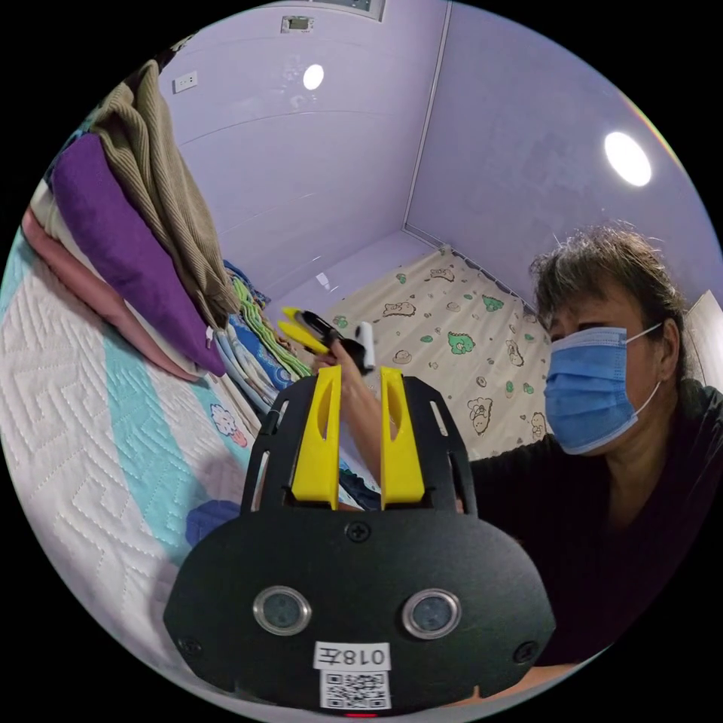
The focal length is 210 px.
Distance, the surface at <507, 255> to the surface at <425, 261>? -> About 3.6 ft.
What's the front-to-back distance from the surface at <190, 485> to the surface at <362, 289>, relative to the camera? -> About 6.3 ft.
For this image, determine the depth of the surface at <502, 285>. -> About 7.8 ft.
